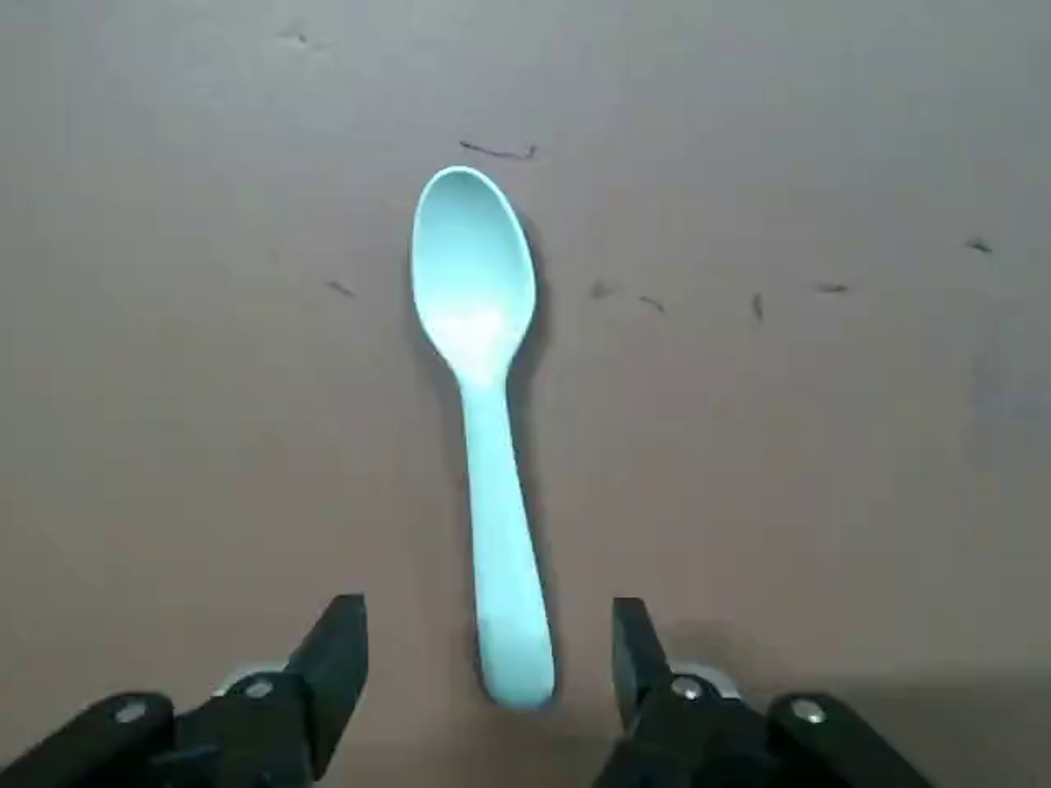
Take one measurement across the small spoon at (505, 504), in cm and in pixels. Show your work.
True span ≈ 15.3 cm
Opposite edges: (457, 166), (534, 707)
Span in pixels = √((534 - 457)² + (707 - 166)²) = 546 px
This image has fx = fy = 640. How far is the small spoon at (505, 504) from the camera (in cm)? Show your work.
Depth = focal length · true span / span in pixels = 640 · 15.3 / 546 = 17.9 cm
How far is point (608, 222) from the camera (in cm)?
16.6
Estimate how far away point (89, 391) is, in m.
0.196
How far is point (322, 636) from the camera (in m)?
0.124
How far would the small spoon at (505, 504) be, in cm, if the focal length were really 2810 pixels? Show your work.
Depth = focal length · true span / span in pixels = 2810 · 15.3 / 546 = 78.7 cm
